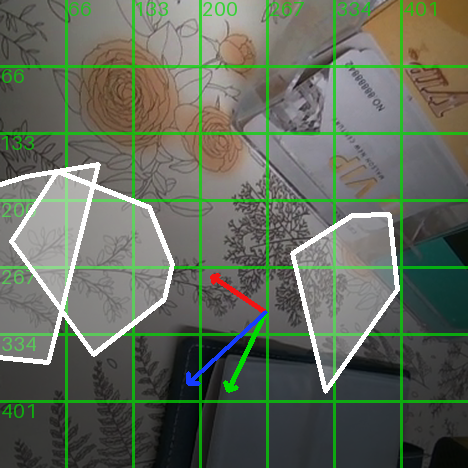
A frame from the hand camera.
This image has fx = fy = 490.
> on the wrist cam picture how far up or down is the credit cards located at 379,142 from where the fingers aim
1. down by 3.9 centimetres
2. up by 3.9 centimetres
2
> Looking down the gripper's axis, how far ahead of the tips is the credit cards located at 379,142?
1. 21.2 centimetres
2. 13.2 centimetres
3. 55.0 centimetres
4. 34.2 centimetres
2
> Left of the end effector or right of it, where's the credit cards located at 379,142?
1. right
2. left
1
